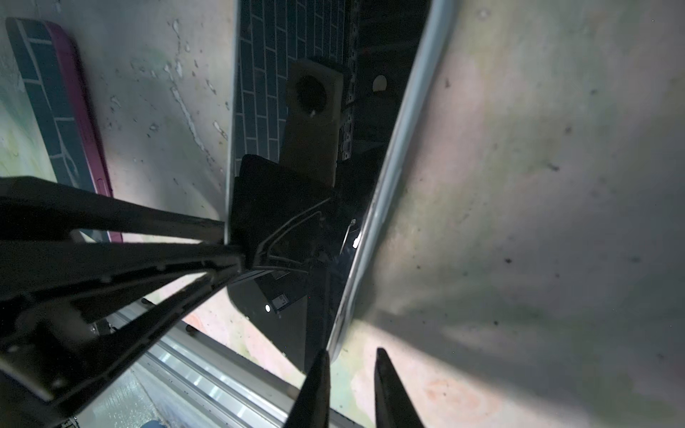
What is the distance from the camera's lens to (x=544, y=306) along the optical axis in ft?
0.255

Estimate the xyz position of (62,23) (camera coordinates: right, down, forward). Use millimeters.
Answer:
(-175, -115, 149)

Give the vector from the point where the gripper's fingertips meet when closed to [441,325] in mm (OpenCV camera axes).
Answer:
(38, -13, 1)

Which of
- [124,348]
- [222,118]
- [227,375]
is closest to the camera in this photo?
[124,348]

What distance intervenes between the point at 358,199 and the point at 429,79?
0.137 feet

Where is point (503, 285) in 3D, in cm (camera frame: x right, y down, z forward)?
(5.2, 1.9, 8.1)

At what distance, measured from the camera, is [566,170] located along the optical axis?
0.066m

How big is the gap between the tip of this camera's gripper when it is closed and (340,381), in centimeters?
4.7

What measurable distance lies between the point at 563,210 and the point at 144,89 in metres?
0.197

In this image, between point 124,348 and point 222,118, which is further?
point 222,118

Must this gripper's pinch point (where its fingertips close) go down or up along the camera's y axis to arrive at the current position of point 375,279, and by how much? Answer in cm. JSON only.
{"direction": "up", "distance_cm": 2.8}

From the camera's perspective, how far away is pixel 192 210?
0.146m

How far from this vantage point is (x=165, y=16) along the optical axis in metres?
0.112

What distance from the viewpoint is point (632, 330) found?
0.069 metres

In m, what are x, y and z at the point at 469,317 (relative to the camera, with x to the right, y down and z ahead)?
(0.045, 0.032, 0.090)

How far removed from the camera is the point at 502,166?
7.2cm

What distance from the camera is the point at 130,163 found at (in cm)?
16.1

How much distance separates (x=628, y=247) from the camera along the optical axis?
0.065 meters

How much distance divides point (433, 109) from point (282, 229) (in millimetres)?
70

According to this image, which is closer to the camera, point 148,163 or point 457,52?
point 457,52

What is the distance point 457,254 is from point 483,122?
4.1 cm

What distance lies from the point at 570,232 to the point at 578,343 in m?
0.035

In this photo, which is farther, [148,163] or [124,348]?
[148,163]

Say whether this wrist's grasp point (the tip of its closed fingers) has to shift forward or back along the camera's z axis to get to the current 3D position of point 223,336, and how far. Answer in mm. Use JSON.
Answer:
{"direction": "forward", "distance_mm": 77}

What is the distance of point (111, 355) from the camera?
8.6cm

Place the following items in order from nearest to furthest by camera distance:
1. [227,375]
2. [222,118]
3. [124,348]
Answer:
1. [124,348]
2. [222,118]
3. [227,375]
